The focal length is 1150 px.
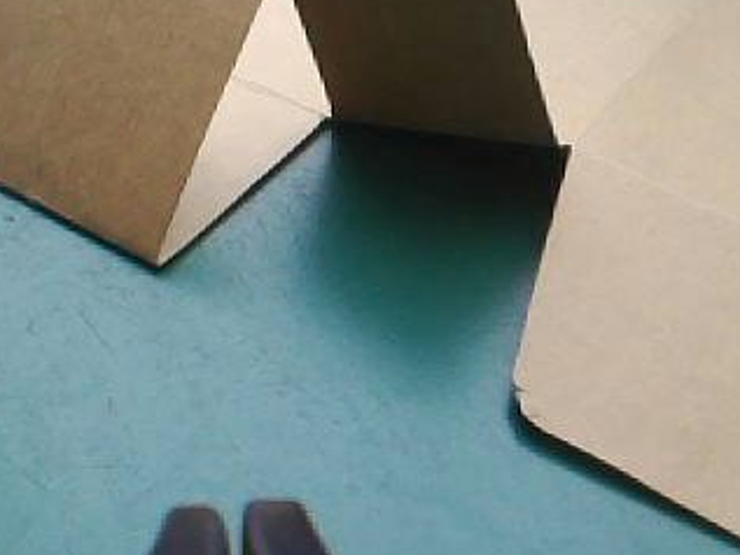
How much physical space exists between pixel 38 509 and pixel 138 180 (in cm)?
12.8

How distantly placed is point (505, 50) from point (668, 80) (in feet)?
0.361

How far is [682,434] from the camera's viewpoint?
0.354 metres

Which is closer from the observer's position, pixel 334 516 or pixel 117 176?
pixel 334 516

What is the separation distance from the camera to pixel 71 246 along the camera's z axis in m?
0.405

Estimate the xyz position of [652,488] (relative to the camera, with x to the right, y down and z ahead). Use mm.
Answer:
(78, 60, 339)

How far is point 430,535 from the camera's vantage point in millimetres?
325

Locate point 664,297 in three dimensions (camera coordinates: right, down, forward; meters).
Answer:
(0.095, 0.007, 0.394)

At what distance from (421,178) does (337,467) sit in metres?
0.138

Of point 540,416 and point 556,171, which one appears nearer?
point 540,416

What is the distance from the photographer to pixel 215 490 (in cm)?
33.2

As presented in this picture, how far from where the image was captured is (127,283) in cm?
39.2

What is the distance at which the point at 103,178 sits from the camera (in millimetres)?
406

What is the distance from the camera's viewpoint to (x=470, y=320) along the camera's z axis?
384 millimetres

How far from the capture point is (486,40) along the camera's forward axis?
1.314 ft

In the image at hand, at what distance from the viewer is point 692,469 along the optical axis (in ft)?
1.131

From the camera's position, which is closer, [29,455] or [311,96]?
[29,455]

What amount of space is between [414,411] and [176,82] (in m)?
0.141

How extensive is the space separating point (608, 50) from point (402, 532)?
0.842ft

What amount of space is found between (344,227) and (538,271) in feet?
0.225

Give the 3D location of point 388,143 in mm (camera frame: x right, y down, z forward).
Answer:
(7, -52, 452)
